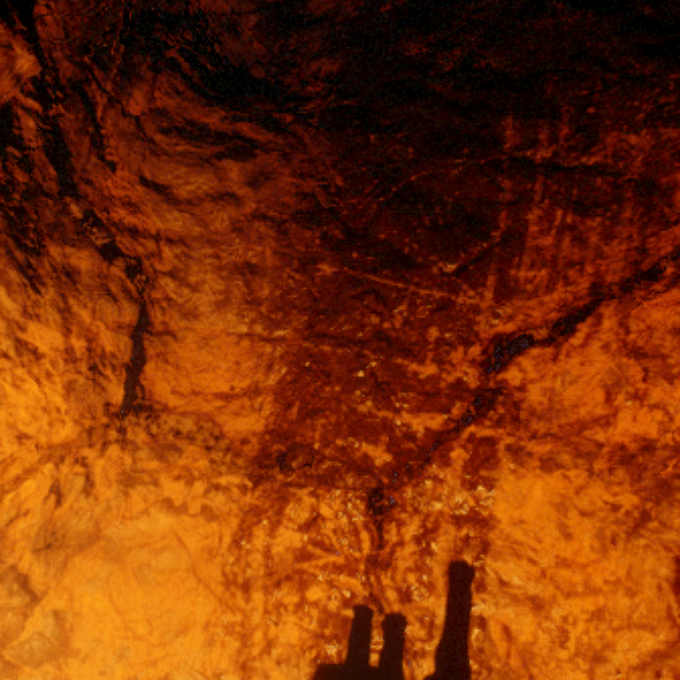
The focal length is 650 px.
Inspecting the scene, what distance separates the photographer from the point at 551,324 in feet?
7.13

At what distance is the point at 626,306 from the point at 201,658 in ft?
6.08

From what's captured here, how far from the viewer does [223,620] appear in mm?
2351

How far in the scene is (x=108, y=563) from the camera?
2.45 meters

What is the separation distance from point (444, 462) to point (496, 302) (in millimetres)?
579

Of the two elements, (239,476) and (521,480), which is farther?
(239,476)

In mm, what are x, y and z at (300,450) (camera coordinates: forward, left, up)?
(2410, 154, -391)

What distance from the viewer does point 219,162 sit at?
9.05 ft

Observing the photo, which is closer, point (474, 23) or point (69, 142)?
point (69, 142)

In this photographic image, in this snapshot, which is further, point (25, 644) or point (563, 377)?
point (25, 644)

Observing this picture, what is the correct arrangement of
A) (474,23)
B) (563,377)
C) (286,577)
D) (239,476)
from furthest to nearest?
1. (474,23)
2. (239,476)
3. (286,577)
4. (563,377)

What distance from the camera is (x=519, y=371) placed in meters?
2.19

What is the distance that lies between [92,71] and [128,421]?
1.41m

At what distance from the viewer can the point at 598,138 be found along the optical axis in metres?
2.31

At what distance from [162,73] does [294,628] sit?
2.30 m

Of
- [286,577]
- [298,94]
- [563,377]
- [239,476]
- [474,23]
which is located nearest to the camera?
[563,377]

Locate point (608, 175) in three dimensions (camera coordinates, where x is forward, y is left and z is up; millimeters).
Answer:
(2248, -909, 575)

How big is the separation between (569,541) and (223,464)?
4.01ft

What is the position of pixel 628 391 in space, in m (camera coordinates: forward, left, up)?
(1.91, -0.80, -0.13)

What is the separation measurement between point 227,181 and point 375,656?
188 centimetres

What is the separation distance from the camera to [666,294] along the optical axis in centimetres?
192

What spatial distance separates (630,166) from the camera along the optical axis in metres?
2.21

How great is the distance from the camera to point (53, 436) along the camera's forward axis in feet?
7.09
